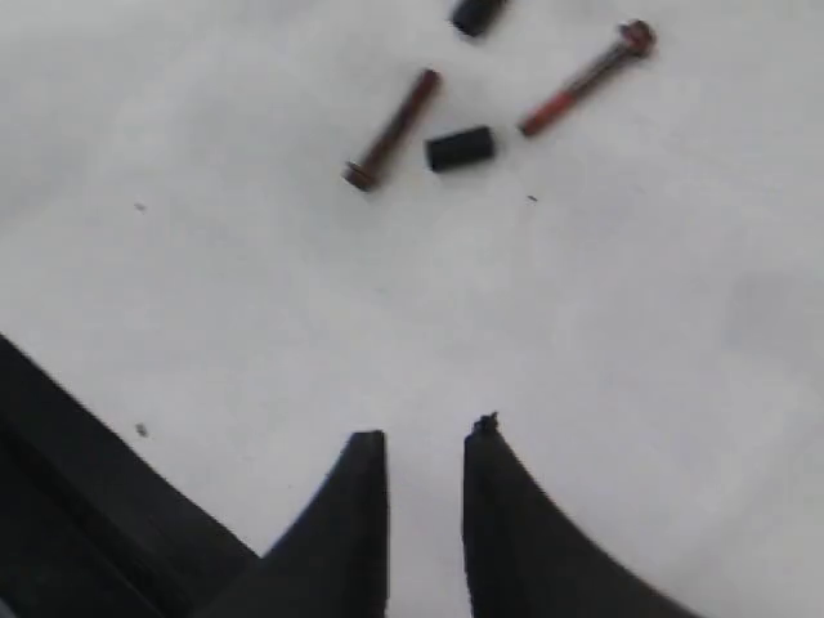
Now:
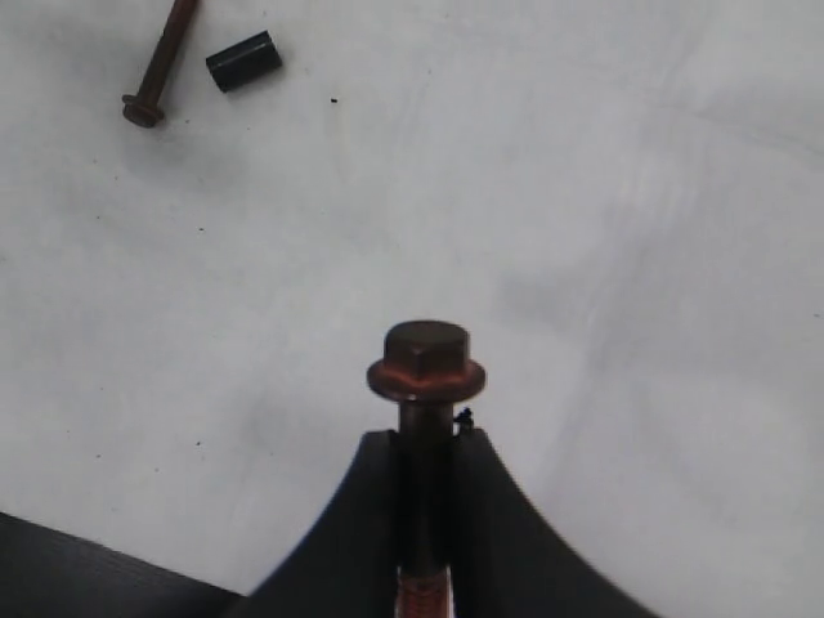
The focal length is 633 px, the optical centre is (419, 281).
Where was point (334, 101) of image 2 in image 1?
[531, 198]
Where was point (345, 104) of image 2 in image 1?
[541, 205]
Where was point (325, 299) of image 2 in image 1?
[475, 383]
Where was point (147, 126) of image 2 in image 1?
[360, 189]
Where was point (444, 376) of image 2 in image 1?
moved
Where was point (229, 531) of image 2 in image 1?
hidden
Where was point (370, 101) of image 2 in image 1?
[567, 206]
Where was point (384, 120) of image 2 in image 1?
[576, 228]
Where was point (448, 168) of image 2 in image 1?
[629, 291]
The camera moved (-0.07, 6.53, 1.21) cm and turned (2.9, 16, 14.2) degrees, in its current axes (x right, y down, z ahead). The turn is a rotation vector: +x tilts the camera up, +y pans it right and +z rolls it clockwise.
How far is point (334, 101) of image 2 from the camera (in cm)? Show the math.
Same point in image 1: (531, 198)
Lens distortion: small
Corrected for the turn = (531, 198) rotated by (-2.9, -16, -14.2) degrees = (335, 228)
Parallax in y = 228 - 101 = 127 px
Pixels from centre = 228 - 281 = -53 px
Depth = (focal length · move down - pixels from centre · move ahead) / parallax = (633 · 6.53 - (-53) · 1.21) / 127 = (4133.49 - (-64.13)) / 127 = 4197.62 / 127 = 33.1 cm
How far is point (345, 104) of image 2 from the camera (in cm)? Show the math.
Same point in image 1: (541, 205)
Lens distortion: small
Corrected for the turn = (541, 205) rotated by (-2.9, -16, -14.2) degrees = (346, 232)
Parallax in y = 232 - 104 = 128 px
Pixels from centre = 232 - 281 = -49 px
Depth = (focal length · move down - pixels from centre · move ahead) / parallax = (633 · 6.53 - (-49) · 1.21) / 128 = (4133.49 - (-59.29)) / 128 = 4192.78 / 128 = 32.8 cm
